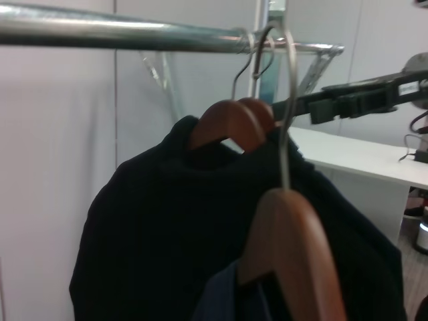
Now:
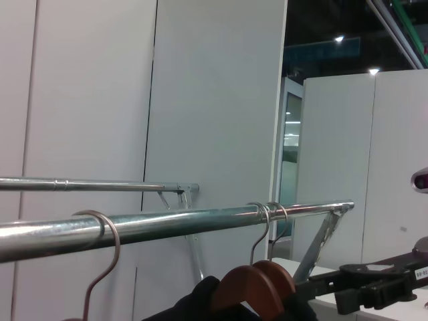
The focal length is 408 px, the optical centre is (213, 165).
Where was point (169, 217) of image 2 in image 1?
[135, 24]
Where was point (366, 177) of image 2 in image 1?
[354, 35]
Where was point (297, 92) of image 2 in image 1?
out of view
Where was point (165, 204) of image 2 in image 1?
[140, 56]
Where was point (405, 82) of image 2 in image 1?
out of view
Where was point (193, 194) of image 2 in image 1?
hidden
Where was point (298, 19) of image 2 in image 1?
out of view
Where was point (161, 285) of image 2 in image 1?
[142, 142]
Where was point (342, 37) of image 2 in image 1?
out of view
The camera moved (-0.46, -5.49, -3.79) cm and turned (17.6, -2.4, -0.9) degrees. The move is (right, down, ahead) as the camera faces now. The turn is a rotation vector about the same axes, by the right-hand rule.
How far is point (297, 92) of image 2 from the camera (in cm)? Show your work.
In image 1: out of view, so can't triangulate
Depth ≈ 606.7 cm
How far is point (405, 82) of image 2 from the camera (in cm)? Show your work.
In image 1: out of view, so can't triangulate
Depth ≈ 210.5 cm
